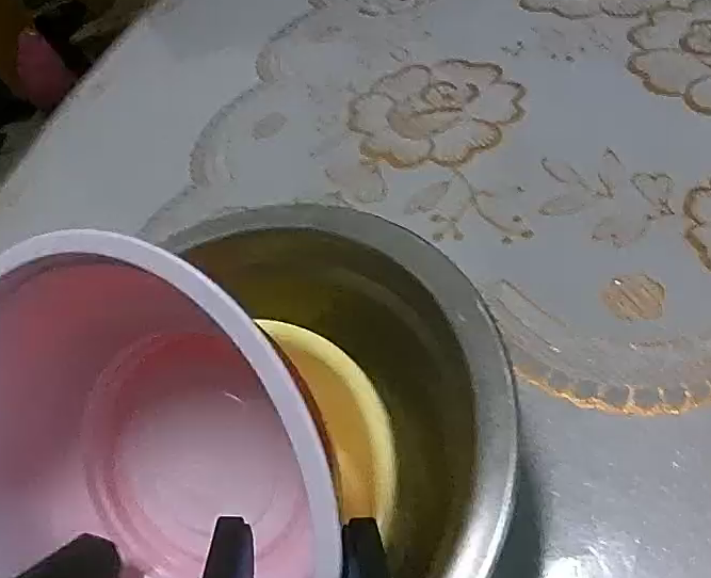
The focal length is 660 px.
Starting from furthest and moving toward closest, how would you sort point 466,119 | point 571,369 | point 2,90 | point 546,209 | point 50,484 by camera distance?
point 2,90 → point 466,119 → point 546,209 → point 571,369 → point 50,484

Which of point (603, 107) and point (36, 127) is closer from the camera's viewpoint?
point (603, 107)

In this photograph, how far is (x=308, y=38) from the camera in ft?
1.333

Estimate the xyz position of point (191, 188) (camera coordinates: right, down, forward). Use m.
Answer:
(-0.087, -0.055, 0.341)

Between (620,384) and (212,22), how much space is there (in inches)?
17.04

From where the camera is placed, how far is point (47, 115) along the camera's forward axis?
264.8cm

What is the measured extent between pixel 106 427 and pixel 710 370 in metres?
0.182

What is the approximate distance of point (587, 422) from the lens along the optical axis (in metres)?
0.187

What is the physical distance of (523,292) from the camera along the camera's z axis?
226 millimetres

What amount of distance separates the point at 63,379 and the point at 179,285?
0.064m

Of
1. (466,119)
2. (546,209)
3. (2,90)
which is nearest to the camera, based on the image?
(546,209)

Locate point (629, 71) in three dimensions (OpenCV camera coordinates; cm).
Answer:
(13.1, -10.5, 28.2)

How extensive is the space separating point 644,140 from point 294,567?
217 mm

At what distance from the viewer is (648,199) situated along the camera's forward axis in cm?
23.2

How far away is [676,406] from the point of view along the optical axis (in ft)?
0.591

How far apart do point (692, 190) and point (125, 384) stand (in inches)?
8.33

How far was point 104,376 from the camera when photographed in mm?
166

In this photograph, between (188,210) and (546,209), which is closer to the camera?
(546,209)

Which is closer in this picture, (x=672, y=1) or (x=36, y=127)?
(x=672, y=1)

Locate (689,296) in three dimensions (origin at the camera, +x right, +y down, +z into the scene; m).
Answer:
(0.113, 0.000, 0.201)

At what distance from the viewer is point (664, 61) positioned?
0.279 metres

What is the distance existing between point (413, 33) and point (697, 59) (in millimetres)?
163

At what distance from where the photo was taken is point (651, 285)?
0.686 feet
